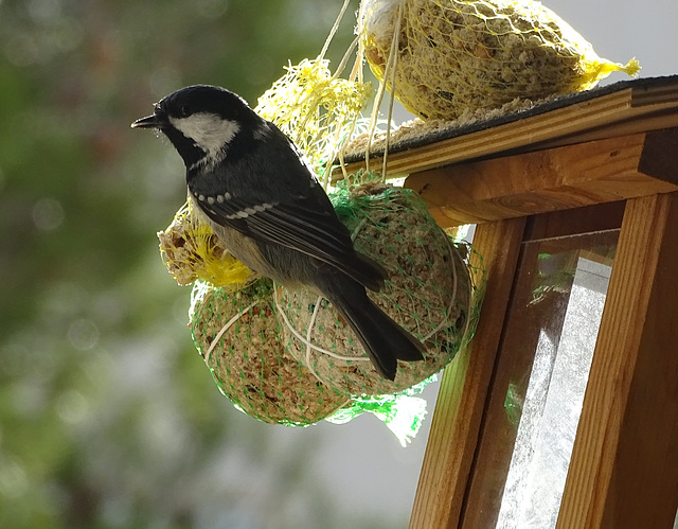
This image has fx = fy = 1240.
Q: Tell me the actual length of the small bird. Round it.
A: Maybe 10 cm.
